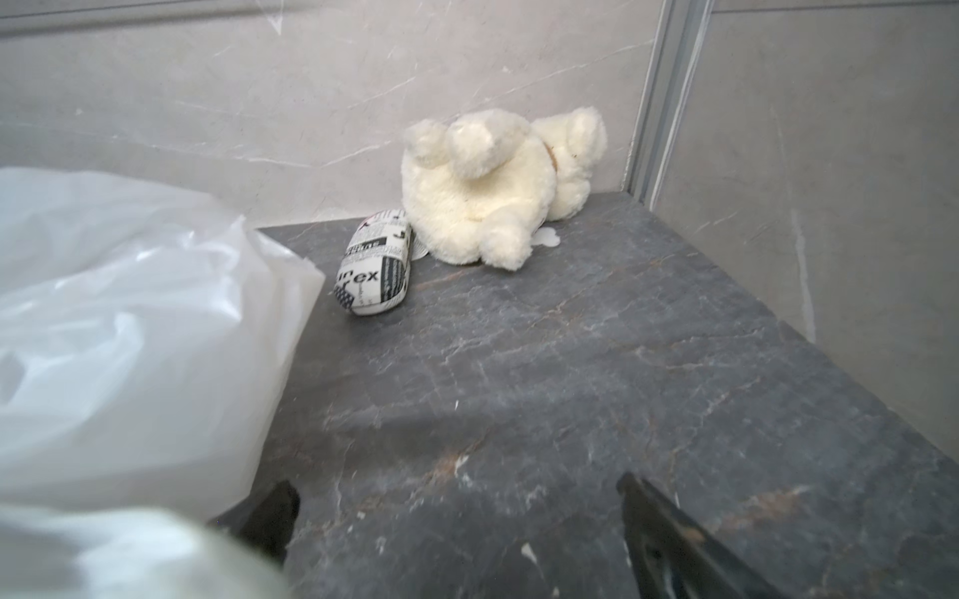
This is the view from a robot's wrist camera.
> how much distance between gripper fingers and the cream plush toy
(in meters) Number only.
0.26
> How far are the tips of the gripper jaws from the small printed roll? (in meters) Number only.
0.22
